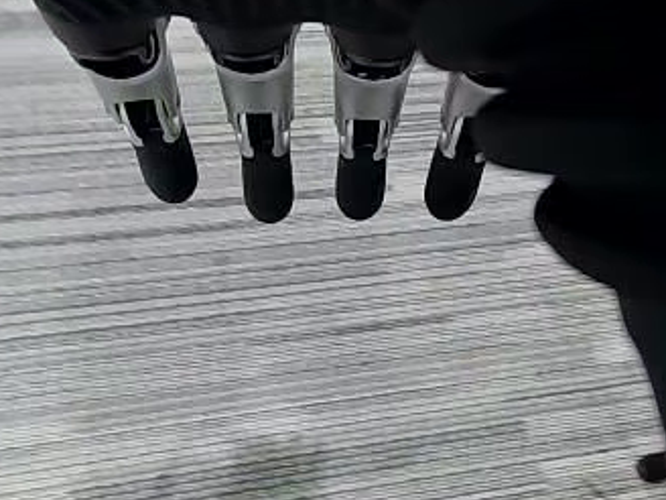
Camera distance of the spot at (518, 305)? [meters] I'd estimate 0.651 meters.
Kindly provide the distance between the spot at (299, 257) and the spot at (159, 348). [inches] Best guess: 6.6 inches.
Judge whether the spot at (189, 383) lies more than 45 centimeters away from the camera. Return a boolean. True
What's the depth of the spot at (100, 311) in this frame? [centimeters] Approximately 58.7 centimeters.
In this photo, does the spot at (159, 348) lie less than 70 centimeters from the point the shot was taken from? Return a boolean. True
